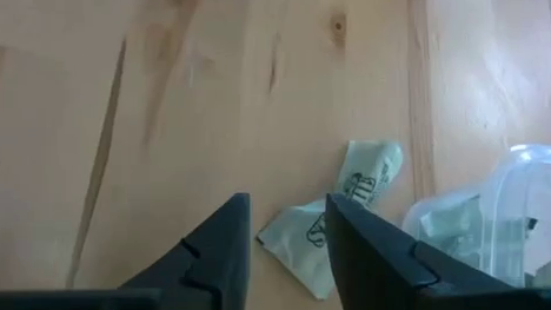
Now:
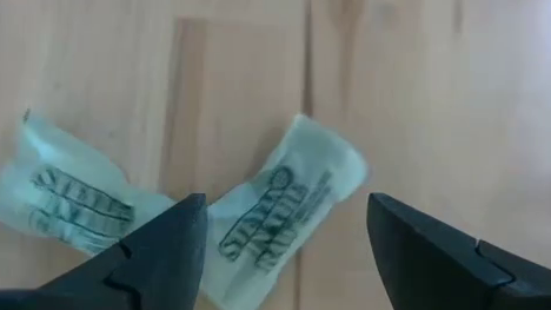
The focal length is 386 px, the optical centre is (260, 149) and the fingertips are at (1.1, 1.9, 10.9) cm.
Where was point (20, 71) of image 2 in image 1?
out of view
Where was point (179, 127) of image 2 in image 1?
out of view
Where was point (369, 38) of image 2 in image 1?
[181, 86]
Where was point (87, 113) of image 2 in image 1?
out of view
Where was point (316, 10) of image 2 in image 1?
[130, 53]
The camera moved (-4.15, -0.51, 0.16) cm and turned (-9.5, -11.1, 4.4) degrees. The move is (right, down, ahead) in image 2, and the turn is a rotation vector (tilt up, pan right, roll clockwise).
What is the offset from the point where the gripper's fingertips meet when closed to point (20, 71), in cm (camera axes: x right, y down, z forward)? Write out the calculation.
In image 1: out of view, so can't triangulate
Depth ≈ 11.7 cm
Right of the camera = (x − centre x) × depth / focal length = (20 − 260) × 11.7 / 386 = -7.3 cm
Down from the camera = (y − centre y) × depth / focal length = (71 − 149) × 11.7 / 386 = -2.4 cm
Offset = (right, down, depth) − fingertips = (-7.3, -2.4, 11.7) − (1.1, 1.9, 10.9) = (-8.4, -4.3, 0.8) cm
Would the fingertips close on that exact spot? no
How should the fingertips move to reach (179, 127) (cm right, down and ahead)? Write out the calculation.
In image 1: out of view, so can't triangulate
Depth ≈ 12.0 cm
Right of the camera = (x − centre x) × depth / focal length = (179 − 260) × 12.0 / 386 = -2.5 cm
Down from the camera = (y − centre y) × depth / focal length = (127 − 149) × 12.0 / 386 = -0.7 cm
Offset = (right, down, depth) − fingertips = (-2.5, -0.7, 12.0) − (1.1, 1.9, 10.9) = (-3.6, -2.6, 1.1) cm
Would the fingertips close on that exact spot? no
